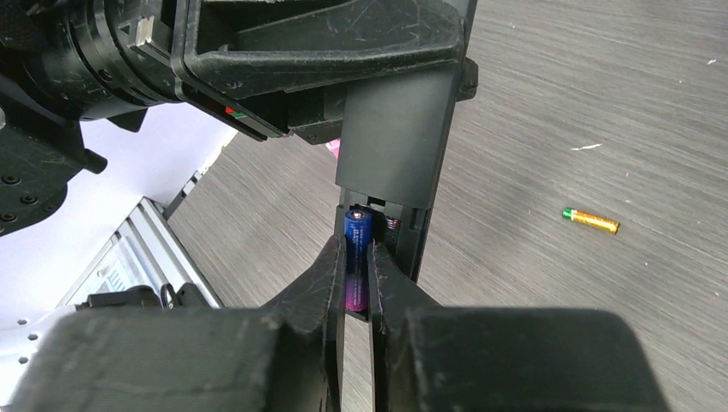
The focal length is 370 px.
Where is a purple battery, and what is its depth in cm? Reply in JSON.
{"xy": [357, 219], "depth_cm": 12.5}
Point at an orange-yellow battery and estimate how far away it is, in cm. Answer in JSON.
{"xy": [574, 215], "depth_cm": 31.9}
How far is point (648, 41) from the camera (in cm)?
35.0
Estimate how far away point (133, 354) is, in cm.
3.2
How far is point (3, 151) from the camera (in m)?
0.161
